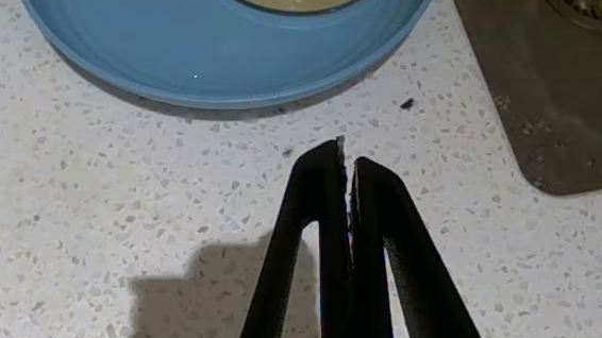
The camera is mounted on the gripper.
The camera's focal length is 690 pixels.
Camera-to-point (72, 53) range?
a. 28.2 cm
b. 40.1 cm

a.

Looking at this photo, what's the depth of point (29, 273)?
a. 57.2 cm
b. 123.1 cm
c. 12.3 cm
d. 26.6 cm

d.

At what distance from the camera does point (547, 291) appear?
a. 49.8 cm
b. 27.5 cm

b.

In terms of distance from the camera, does point (585, 41) exceed point (577, 308)?
a. Yes
b. No

a.

Can you tell if point (477, 214) is more than 60 cm away from the camera?
a. No
b. Yes

a.

Distance from camera to point (429, 201): does it exceed 10 cm?
a. Yes
b. No

a.

